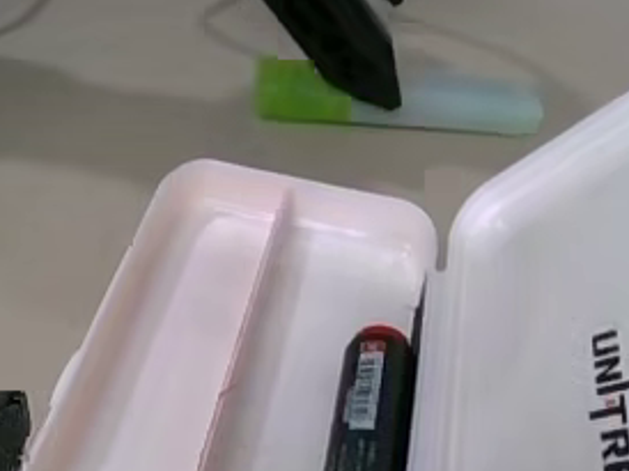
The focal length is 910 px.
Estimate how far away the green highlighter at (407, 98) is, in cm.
38.1
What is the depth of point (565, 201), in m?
0.272
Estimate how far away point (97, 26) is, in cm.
40.5
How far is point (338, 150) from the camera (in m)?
0.360
